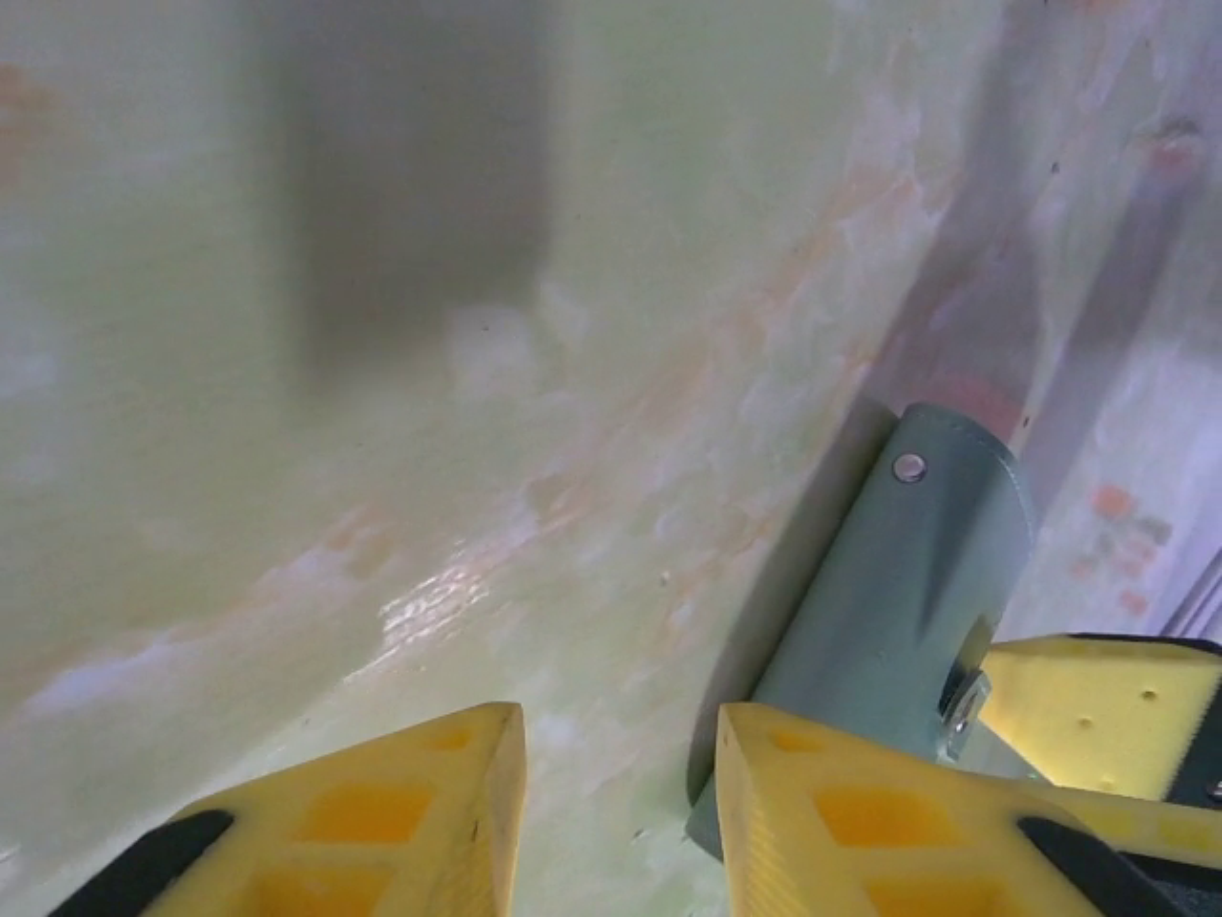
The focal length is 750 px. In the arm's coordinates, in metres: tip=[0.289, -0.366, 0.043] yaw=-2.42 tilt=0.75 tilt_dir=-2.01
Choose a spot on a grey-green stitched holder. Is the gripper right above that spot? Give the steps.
Grey-green stitched holder: pixel (888, 635)
Going straight down, the gripper lands at: (504, 617)
Offset right in the picture ≈ 0.083 m
Offset up in the picture ≈ -0.022 m
Picture right, in the arm's axes = (cos(yaw), sin(yaw)) = (cos(-2.42), sin(-2.42)) = (-0.751, -0.661)
Picture up, in the arm's axes = (-sin(yaw), cos(yaw)) = (0.661, -0.751)
Move = offset right × picture right + offset up × picture up = 0.083 × (-0.751, -0.661) + (-0.022) × (0.661, -0.751) = (-0.077, -0.038) m
Target = tip + move = (0.289, -0.366) + (-0.077, -0.038) = (0.212, -0.404) m
Length of the move = √((-0.077)² + (-0.038)²) = 0.086 m
Lined up (within 0.02 m)? 0.086 ≥ 0.02, so no
